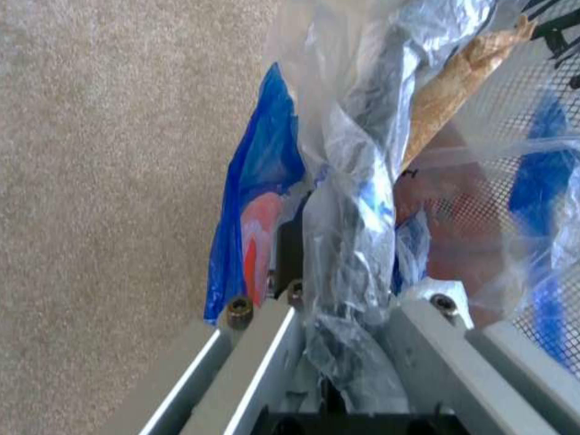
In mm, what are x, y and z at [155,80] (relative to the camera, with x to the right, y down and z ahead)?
(-161, -123, 358)

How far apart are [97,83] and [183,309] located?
8.36 inches

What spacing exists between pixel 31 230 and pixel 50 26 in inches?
6.59

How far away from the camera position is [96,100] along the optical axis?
330 mm

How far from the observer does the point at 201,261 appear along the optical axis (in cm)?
35.1

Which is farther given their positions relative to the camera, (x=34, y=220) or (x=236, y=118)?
(x=236, y=118)

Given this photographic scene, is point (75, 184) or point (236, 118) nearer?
point (75, 184)

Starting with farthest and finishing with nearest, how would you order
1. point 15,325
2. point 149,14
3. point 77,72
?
point 149,14 > point 77,72 > point 15,325

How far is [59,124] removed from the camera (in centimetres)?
31.3

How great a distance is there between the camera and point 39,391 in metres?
0.28

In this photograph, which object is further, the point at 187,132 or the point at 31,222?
the point at 187,132

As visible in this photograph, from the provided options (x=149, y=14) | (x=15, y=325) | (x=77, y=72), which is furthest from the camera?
(x=149, y=14)

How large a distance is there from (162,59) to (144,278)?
19.8 centimetres

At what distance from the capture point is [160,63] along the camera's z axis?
363mm

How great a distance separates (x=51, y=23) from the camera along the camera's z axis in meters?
0.32

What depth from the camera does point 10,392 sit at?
10.72 inches

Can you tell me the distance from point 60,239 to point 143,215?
78 mm

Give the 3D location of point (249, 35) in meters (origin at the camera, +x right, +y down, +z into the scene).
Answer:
(-0.056, -0.190, 0.418)

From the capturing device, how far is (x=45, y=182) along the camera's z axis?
0.30m

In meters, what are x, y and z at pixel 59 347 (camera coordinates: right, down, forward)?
(-0.224, 0.095, 0.289)

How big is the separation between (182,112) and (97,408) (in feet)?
0.84

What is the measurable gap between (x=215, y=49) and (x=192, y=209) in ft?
0.54

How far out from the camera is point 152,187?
342mm
